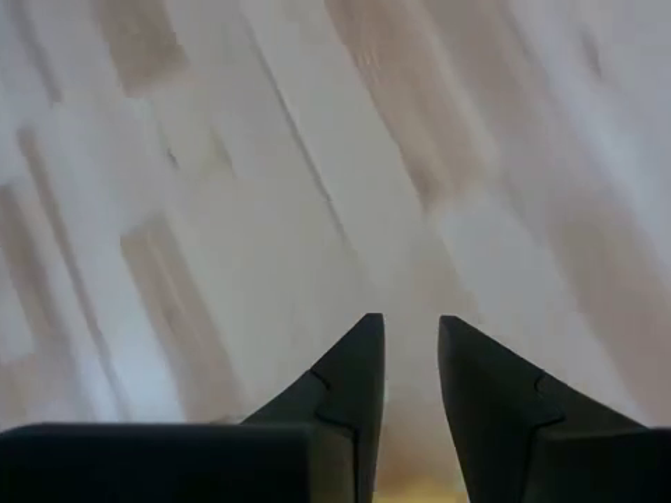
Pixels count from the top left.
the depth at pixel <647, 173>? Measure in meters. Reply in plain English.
It's roughly 0.19 m from the lens.
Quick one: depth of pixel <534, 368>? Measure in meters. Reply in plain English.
Roughly 0.07 m.
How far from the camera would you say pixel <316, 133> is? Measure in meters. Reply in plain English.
It's about 0.25 m away.
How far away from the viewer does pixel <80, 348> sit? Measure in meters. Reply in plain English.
That's 0.29 m.
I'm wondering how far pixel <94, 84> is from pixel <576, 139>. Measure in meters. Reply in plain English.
That's roughly 0.29 m.
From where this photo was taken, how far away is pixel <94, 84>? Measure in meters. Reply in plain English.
It's about 0.30 m away.
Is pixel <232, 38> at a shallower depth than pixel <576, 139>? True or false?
false
